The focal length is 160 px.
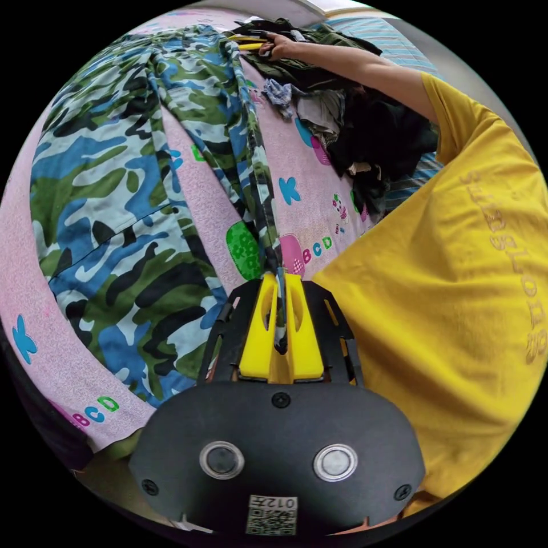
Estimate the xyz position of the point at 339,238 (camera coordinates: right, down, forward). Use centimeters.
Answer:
(23.4, -14.9, 55.8)

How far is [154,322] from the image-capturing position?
0.649ft

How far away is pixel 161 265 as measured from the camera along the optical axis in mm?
198

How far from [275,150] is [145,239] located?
0.358 metres

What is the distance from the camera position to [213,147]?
219 millimetres

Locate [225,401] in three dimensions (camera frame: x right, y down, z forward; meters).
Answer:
(-0.018, 0.043, 0.045)

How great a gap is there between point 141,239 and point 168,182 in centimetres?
9.2

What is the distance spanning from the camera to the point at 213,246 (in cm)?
24.6

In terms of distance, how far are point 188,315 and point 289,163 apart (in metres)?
0.428

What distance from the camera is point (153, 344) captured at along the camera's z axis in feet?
0.645

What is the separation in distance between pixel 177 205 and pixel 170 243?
58mm

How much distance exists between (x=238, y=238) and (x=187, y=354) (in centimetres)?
22.7

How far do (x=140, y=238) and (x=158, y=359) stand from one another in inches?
7.53

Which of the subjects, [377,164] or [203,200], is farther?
[377,164]

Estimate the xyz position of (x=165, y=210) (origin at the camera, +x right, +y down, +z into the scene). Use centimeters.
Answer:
(-16.4, -9.9, 19.1)

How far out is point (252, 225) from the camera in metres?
0.303

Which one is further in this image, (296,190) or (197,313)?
(296,190)

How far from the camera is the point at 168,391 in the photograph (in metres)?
0.200

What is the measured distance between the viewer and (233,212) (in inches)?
10.71

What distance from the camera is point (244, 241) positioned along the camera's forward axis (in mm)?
297

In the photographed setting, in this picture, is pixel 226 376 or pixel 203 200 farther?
pixel 203 200

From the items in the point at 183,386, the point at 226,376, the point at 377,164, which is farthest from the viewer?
the point at 377,164

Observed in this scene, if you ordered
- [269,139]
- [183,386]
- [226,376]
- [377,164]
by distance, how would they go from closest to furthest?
1. [226,376]
2. [183,386]
3. [269,139]
4. [377,164]
